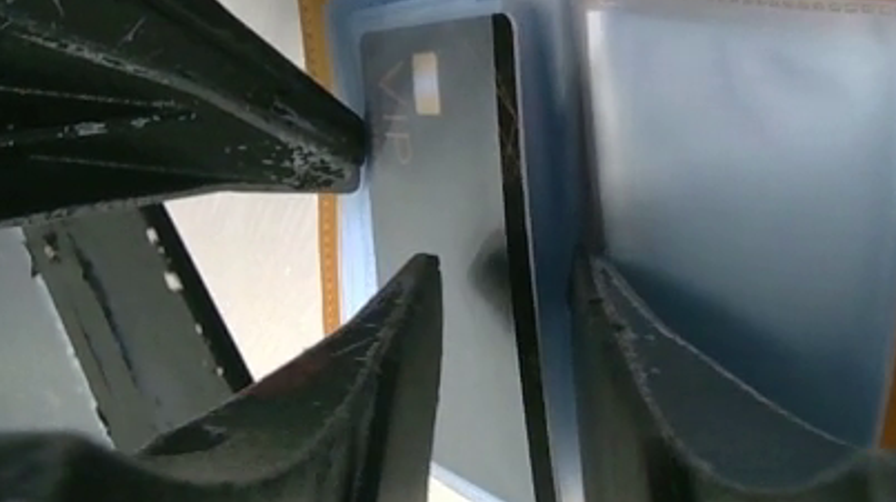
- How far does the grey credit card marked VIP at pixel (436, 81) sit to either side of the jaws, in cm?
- Left by 1.2 cm.
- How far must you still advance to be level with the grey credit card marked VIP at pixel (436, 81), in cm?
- 2.8 cm.
